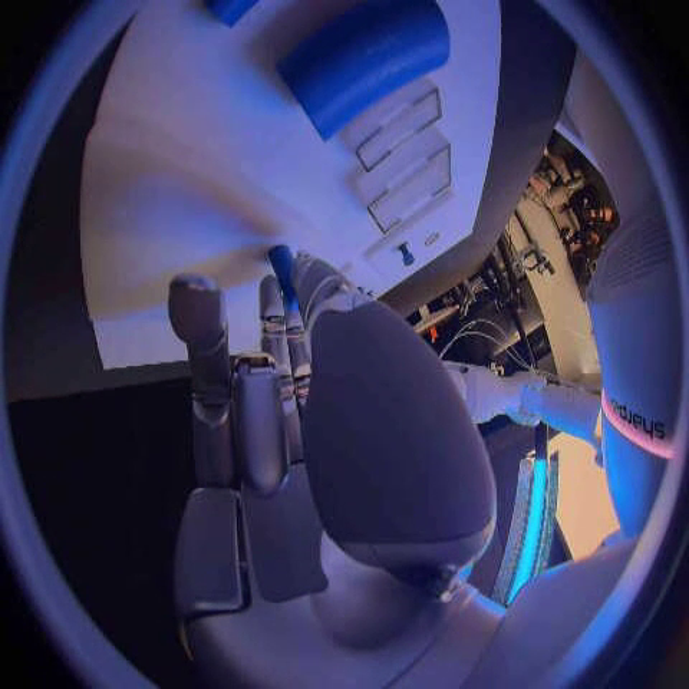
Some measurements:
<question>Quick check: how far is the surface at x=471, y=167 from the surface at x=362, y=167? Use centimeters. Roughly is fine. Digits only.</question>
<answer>13</answer>
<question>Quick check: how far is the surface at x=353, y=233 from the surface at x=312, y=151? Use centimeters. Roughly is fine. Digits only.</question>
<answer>8</answer>
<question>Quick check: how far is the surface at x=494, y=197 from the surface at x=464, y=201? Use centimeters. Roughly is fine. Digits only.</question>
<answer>8</answer>
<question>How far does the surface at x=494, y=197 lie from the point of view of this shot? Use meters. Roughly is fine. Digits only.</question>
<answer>0.19</answer>
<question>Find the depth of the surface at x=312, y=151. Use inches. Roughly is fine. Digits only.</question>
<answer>3</answer>
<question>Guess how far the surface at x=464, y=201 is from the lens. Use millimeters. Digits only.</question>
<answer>181</answer>
